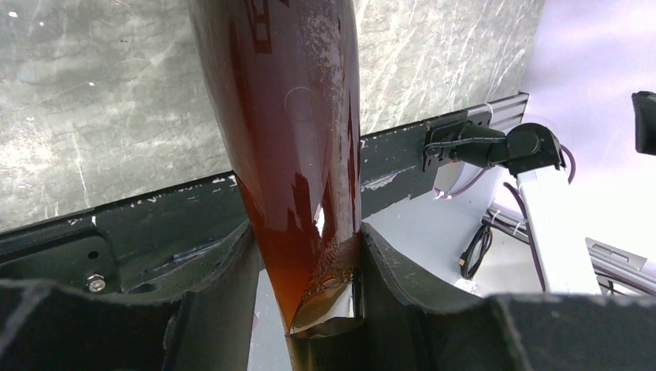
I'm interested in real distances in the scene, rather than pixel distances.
Distance (the spot at pixel x=371, y=354, the spot at pixel x=82, y=270):
8.8 inches.
depth at the spot at pixel x=411, y=125:
17.9 inches.
sensor-to-spot at pixel x=363, y=335 distance:
4.7 inches.
range the spot at pixel x=411, y=125 to the spot at pixel x=404, y=32:
4.9 inches.
the spot at pixel x=219, y=25 range from camera:
3.5 inches.
